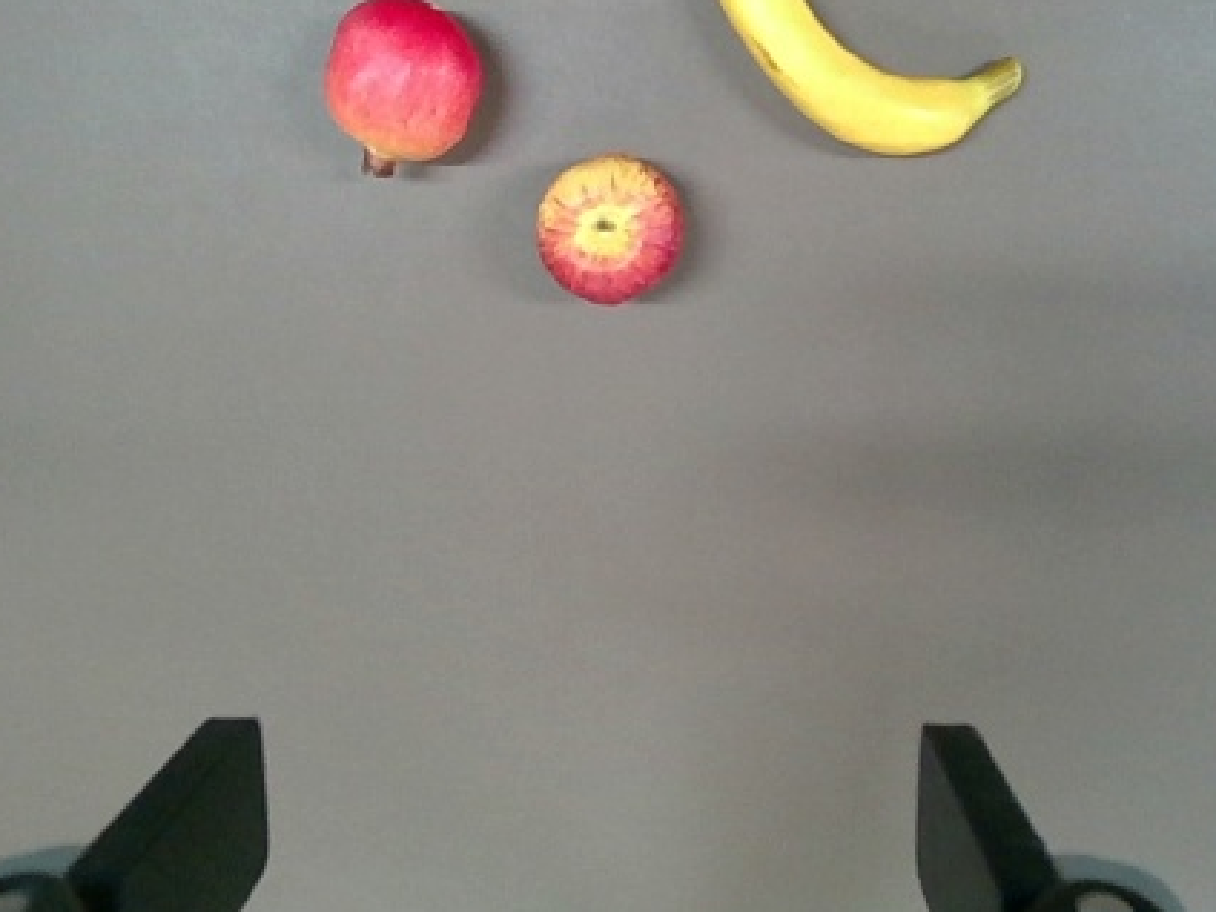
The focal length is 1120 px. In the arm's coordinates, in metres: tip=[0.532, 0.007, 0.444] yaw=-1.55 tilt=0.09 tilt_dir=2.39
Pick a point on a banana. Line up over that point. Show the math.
Banana: pixel (884, 113)
Going straight down, the gripper lands at: (691, 351)
Offset right in the picture ~ 0.099 m
Offset up in the picture ~ 0.122 m
Picture right, in the arm's axes = (cos(yaw), sin(yaw)) = (cos(-1.55), sin(-1.55)) = (0.021, -1.000)
Picture up, in the arm's axes = (-sin(yaw), cos(yaw)) = (1.000, 0.021)
Move = offset right * picture right + offset up * picture up = 0.099 * (0.021, -1.000) + 0.122 * (1.000, 0.021) = (0.124, -0.096) m
Target = tip + move = (0.532, 0.007) + (0.124, -0.096) = (0.656, -0.089) m
Length of the move = sqrt(0.124**2 + (-0.096)**2) = 0.157 m
Lined up already (within 0.02 m)? 0.157 >= 0.02, so no
